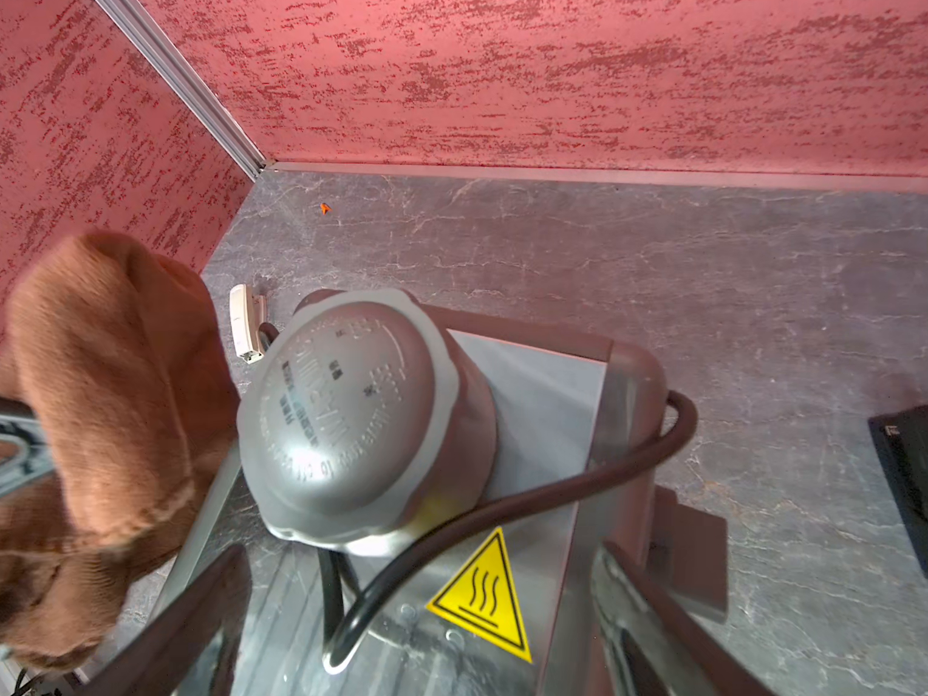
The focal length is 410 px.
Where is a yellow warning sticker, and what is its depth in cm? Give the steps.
Position in the image: (476, 600)
Edges: (434, 613), (516, 594)
Apparent span = sqrt((516 - 434)^2 + (613 - 594)^2) = 84 px
Real span ≈ 2.6 cm
Distance from the camera = focal length * real span / apparent span = 410 * 2.6 / 84 = 12.7 cm
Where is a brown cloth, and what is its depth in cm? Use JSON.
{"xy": [112, 359], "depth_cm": 13.3}
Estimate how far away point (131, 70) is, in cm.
62.3
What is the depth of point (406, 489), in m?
0.101
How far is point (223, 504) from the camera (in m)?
0.168
